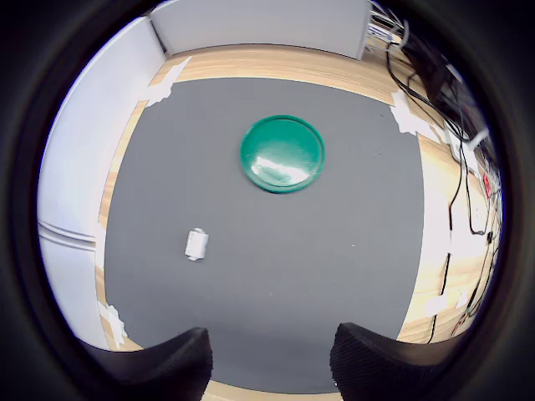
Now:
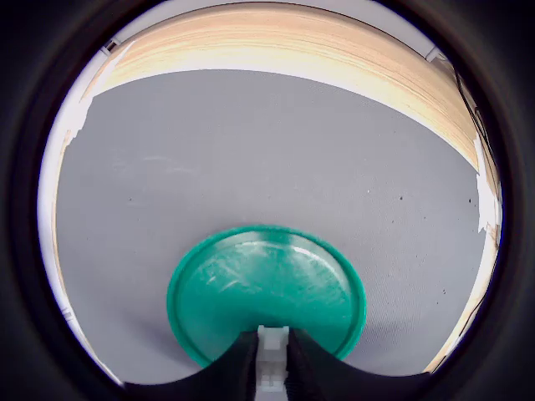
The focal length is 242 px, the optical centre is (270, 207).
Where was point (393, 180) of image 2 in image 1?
[327, 106]
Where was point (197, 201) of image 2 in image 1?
[257, 113]
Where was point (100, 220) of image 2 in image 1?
[200, 127]
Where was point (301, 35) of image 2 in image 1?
[290, 63]
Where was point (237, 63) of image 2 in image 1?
[266, 75]
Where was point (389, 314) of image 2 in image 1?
[341, 152]
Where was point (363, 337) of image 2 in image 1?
[331, 163]
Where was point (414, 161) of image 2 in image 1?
[337, 101]
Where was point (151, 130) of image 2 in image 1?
[233, 95]
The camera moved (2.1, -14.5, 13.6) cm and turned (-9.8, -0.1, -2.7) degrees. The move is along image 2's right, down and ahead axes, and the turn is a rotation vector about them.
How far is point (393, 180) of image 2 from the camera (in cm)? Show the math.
In image 1: (327, 106)
Lens distortion: too large to triangulate
Estimated depth ≈ 8.9 cm
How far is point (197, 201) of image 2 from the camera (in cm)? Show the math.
In image 1: (257, 113)
Lens distortion: too large to triangulate
Estimated depth ≈ 9.2 cm
